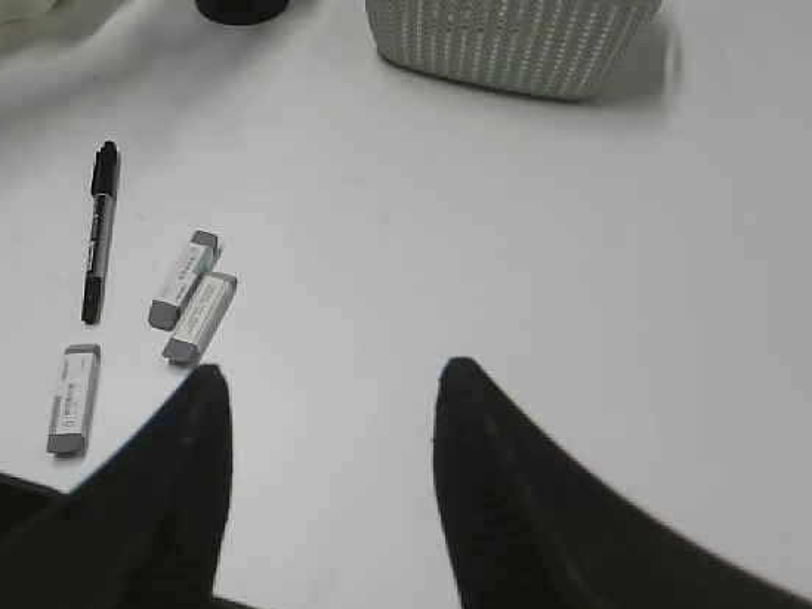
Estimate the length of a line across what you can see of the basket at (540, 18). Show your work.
True size ≈ 17.5 cm
Edge pixels: (369, 19), (650, 19)
Size in the image = 650 − 369 = 281 px
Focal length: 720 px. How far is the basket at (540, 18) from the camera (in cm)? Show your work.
Depth = focal length × true size / size in the image = 720 × 17.5 / 281 = 44.8 cm
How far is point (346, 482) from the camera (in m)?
0.328
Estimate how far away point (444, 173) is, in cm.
44.7
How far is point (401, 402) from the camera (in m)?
0.352
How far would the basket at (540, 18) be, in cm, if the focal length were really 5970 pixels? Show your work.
Depth = focal length × true size / size in the image = 5970 × 17.5 / 281 = 371.8 cm
